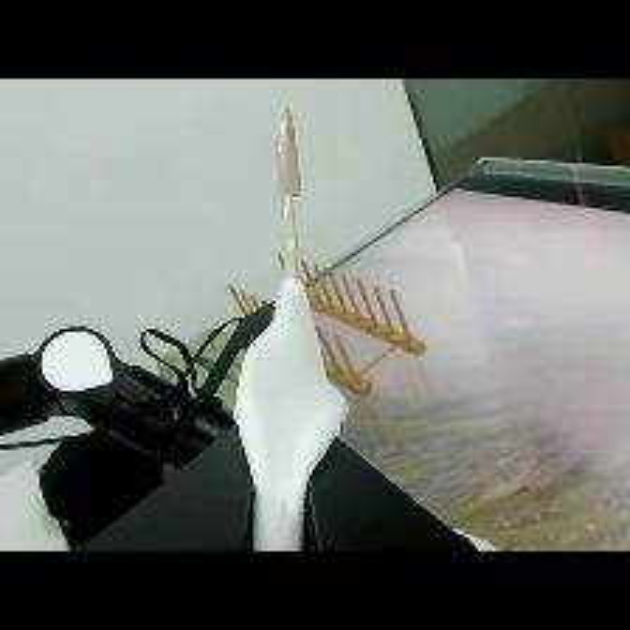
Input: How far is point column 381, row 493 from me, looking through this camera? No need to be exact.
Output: 6 inches
